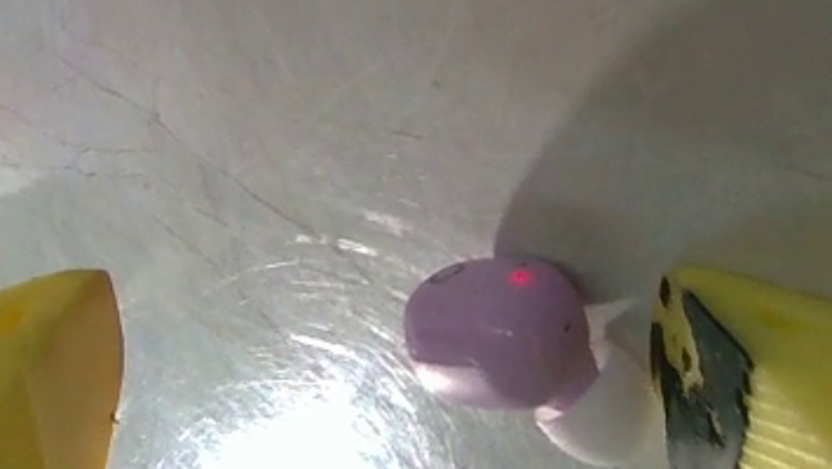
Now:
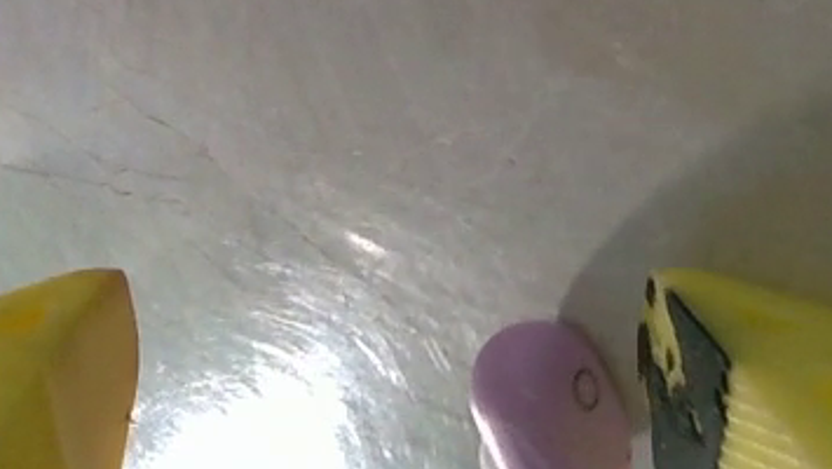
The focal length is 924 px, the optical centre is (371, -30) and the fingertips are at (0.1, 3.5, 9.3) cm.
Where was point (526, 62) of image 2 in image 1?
out of view
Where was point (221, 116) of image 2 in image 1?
[167, 78]
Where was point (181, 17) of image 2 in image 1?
out of view
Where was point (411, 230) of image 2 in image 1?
[350, 174]
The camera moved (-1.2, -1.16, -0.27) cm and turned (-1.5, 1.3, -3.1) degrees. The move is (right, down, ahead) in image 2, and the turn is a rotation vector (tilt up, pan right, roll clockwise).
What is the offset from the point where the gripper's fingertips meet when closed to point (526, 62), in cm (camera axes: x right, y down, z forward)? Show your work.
Match in image 1: out of view, so can't triangulate
Estimated depth: about 10.0 cm
Right of the camera = (x - centre x) * depth / focal length = (526 - 371) * 10.0 / 924 = 1.7 cm
Down from the camera = (y - centre y) * depth / focal length = (62 - (-30)) * 10.0 / 924 = 1.0 cm
From the fingertips = (right, down, depth) - fingertips = (1.7, 1.0, 10.0) - (0.1, 3.5, 9.3) = (1.6, -2.5, 0.7) cm
Is that point where the fingertips would close? no
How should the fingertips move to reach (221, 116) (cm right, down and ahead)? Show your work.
Match in image 1: (167, 78)
Lens distortion: small
With the camera's turn undone = (167, 78) rotated by (1.5, -1.3, 3.1) degrees = (141, 42)
Shift in x = 141 - 221 = -80 px
Pixels from centre = 141 - 371 = -230 px
Depth = (focal length * move right - pixels from centre * move ahead) / shift = (924 * (-1.2) - (-230) * (-0.27)) / (-80) = (-1108.8 - 62.1) / (-80) = -1170.9 / (-80) = 14.6 cm
Right of the camera = (x - centre x) * depth / focal length = (221 - 371) * 14.6 / 924 = -2.4 cm
Down from the camera = (y - centre y) * depth / focal length = (116 - (-30)) * 14.6 / 924 = 2.3 cm
From the fingertips = (right, down, depth) - fingertips = (-2.4, 2.3, 14.6) - (0.1, 3.5, 9.3) = (-2.5, -1.2, 5.3) cm
Is that point where the fingertips would close? no
